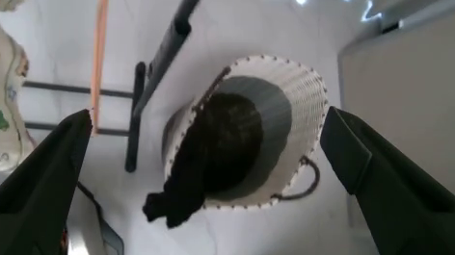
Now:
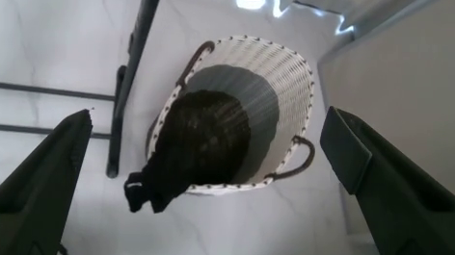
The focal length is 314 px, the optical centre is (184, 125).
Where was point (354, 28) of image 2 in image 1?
[382, 15]
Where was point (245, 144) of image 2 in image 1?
[257, 145]
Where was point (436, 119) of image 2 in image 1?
[450, 132]
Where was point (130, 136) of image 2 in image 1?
[147, 132]
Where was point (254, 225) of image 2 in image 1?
[260, 217]
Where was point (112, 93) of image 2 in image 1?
[130, 90]
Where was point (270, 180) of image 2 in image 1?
[276, 201]
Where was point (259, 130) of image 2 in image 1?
[272, 135]
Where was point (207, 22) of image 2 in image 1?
[227, 12]
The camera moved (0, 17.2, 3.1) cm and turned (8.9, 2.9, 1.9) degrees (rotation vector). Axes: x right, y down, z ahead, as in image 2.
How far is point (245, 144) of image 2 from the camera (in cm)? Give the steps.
In image 1: (257, 145)
Lens distortion: small
Corrected for the turn = (257, 145) rotated by (-8.9, -2.9, -1.9) degrees = (243, 192)
Shift in y = 192 - 144 = 48 px
Pixels from centre = 192 - 125 = 67 px
Depth = (focal length * move down - pixels from centre * move ahead) / shift = (314 * 17.2 - 67 * 3.1) / 48 = (5400.8 - 207.7) / 48 = 5193.1 / 48 = 108.2 cm
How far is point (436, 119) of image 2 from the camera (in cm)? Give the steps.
In image 1: (450, 132)
Lens distortion: too large to triangulate
Depth by eye ~ 99.7 cm
